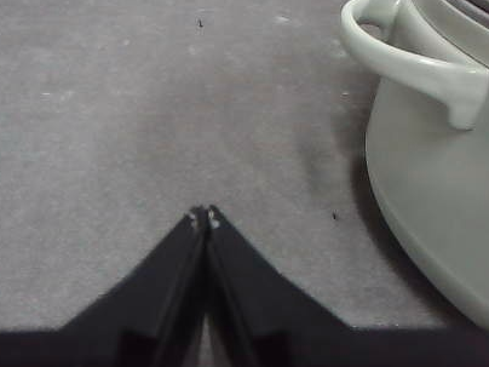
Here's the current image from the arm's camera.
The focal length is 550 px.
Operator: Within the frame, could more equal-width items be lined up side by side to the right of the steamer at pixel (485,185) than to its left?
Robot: No
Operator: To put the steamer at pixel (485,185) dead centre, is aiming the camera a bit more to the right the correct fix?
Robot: Yes
